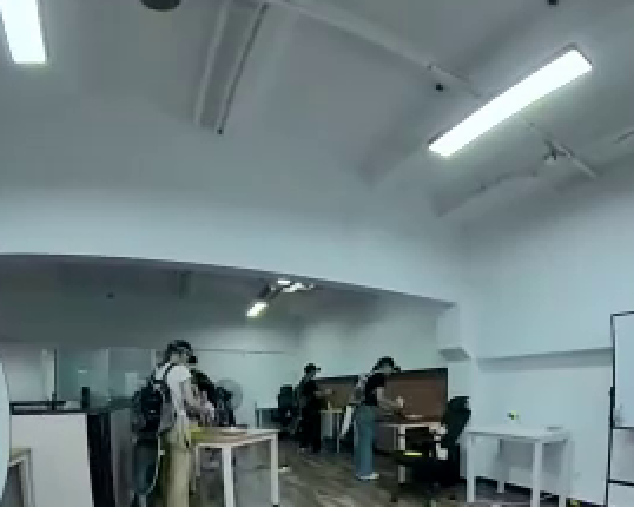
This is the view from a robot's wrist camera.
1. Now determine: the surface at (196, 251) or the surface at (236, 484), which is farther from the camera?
surface at (236, 484)
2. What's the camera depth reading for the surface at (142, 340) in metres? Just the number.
5.43
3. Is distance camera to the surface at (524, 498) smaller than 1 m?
nope
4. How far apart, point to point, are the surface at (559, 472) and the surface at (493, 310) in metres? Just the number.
1.79
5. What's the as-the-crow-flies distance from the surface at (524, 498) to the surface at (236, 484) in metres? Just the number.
3.17
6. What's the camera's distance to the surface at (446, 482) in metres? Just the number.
3.04
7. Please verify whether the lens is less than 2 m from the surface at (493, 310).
nope
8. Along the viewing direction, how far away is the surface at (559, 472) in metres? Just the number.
2.26
